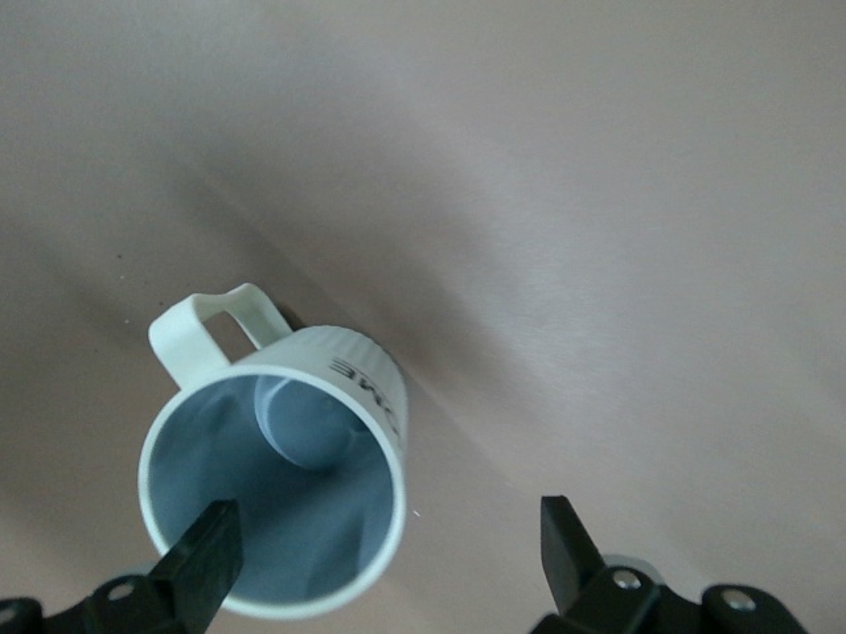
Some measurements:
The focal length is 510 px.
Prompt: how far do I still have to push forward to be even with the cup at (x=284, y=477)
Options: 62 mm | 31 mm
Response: 62 mm

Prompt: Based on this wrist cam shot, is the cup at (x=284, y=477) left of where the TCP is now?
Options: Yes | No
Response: Yes

